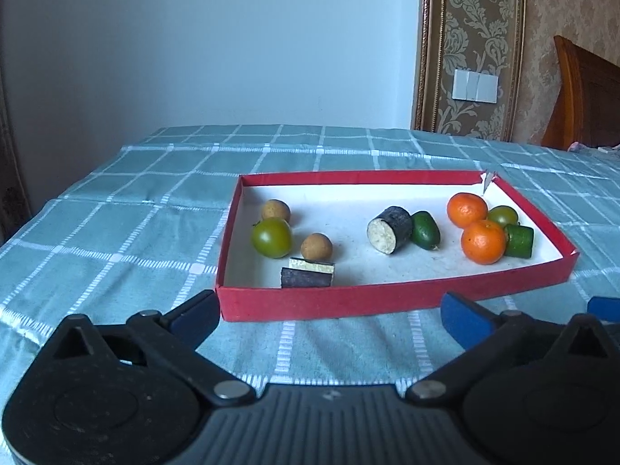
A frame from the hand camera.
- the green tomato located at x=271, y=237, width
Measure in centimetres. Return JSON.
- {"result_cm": 3.3}
